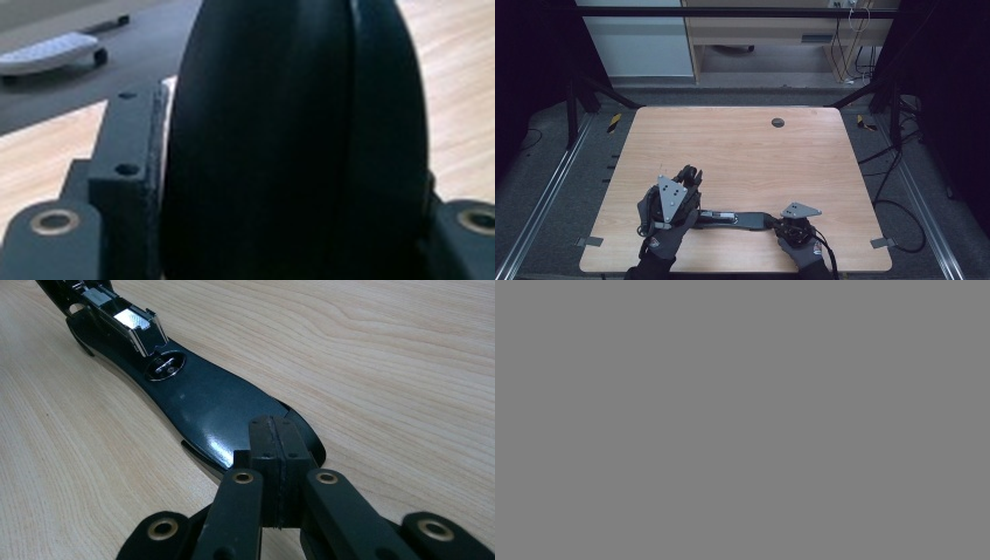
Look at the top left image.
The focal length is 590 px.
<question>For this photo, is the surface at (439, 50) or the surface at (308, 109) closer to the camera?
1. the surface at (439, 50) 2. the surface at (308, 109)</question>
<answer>2</answer>
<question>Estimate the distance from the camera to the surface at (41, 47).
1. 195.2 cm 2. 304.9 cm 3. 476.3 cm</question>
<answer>1</answer>
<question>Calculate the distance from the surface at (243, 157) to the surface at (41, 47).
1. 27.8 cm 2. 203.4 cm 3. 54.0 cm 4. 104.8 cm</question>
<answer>2</answer>
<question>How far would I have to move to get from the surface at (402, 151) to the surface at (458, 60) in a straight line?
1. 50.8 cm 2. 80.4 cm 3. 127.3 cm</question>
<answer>1</answer>
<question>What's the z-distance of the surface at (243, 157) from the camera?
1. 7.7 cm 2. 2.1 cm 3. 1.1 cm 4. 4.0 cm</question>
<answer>1</answer>
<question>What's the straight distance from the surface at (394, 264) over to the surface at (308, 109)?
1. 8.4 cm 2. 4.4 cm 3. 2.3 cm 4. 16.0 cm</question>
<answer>3</answer>
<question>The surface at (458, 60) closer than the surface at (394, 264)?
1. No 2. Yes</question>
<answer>1</answer>
